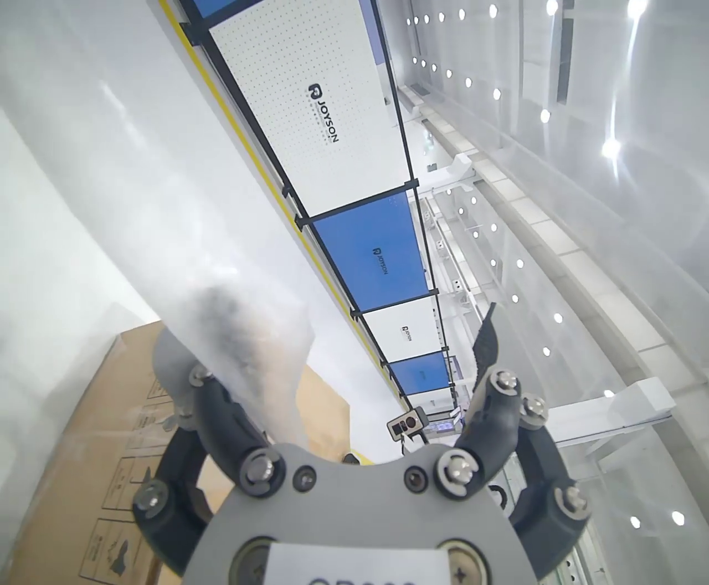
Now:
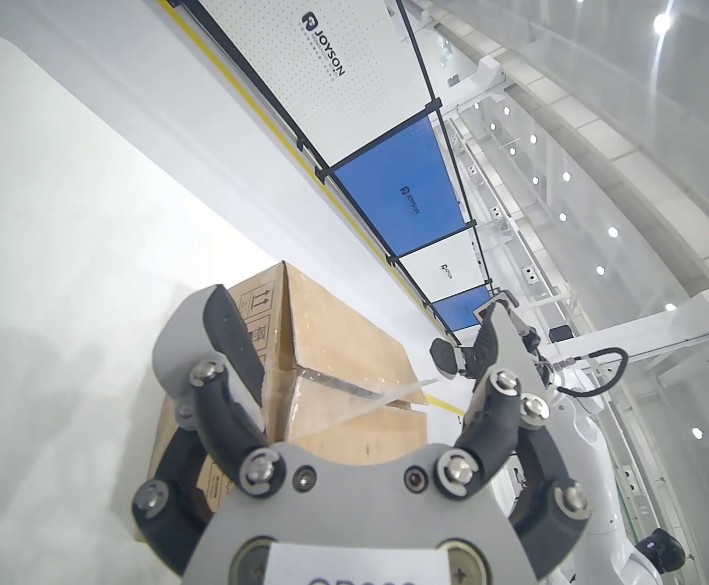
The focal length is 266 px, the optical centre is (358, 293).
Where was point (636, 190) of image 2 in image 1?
[579, 284]
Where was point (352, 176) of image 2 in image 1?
[329, 230]
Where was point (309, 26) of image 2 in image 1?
[313, 95]
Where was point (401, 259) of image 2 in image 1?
[364, 315]
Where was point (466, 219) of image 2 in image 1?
[430, 287]
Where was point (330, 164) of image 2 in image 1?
[310, 214]
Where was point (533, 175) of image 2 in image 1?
[492, 258]
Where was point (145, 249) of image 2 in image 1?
[91, 259]
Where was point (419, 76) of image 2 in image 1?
[402, 158]
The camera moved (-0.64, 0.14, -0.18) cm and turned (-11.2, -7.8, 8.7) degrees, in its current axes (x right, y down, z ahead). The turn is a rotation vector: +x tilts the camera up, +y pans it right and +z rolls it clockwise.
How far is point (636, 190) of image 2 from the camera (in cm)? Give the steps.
In image 1: (579, 284)
Lens distortion: too large to triangulate
Depth by eye ≈ 409.4 cm
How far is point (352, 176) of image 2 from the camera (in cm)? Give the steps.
In image 1: (329, 230)
Lens distortion: small
Without the rotation = (329, 230) rotated by (11.2, 7.8, -8.7) degrees = (351, 175)
Parallax in x = 351 - 352 = -1 px, too small to triangulate
Depth by eye ≈ 258.9 cm
